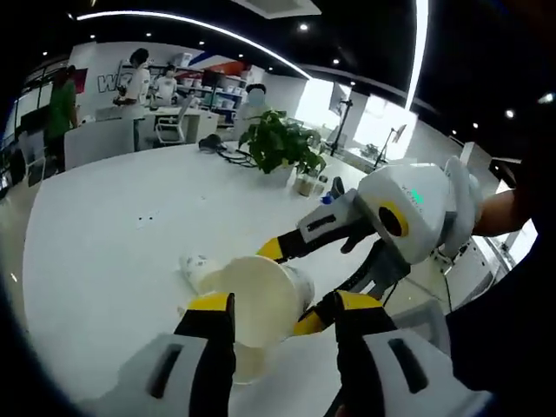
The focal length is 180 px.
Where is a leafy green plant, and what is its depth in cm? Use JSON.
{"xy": [276, 142], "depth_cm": 67.3}
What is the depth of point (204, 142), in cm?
92.3
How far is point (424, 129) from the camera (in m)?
3.87
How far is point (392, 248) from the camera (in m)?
0.13
